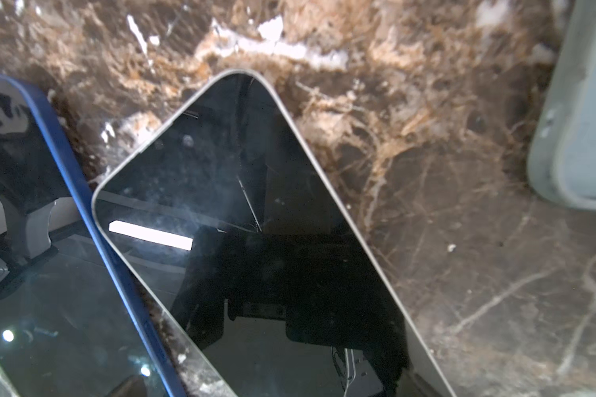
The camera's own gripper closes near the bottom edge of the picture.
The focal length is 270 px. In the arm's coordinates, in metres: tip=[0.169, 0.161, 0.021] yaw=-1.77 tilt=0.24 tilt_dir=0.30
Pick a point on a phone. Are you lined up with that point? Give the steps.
Phone: at (221, 215)
Going straight down, the gripper lands at: (271, 372)
Error right in the image ≈ -0.017 m
Error up in the image ≈ 0.057 m
Image right, in the arm's axes = (cos(yaw), sin(yaw)) = (cos(-1.77), sin(-1.77)) = (-0.198, -0.980)
Image up, in the arm's axes = (-sin(yaw), cos(yaw)) = (0.980, -0.198)
Move = error right × image right + error up × image up = -0.017 × (-0.198, -0.980) + 0.057 × (0.980, -0.198) = (0.059, 0.005) m
Goal = tip + move = (0.169, 0.161) + (0.059, 0.005) = (0.228, 0.166) m
Length of the move = √(0.059² + 0.005²) = 0.059 m
Lined up (within 0.02 m)? 0.059 ≥ 0.02, so no
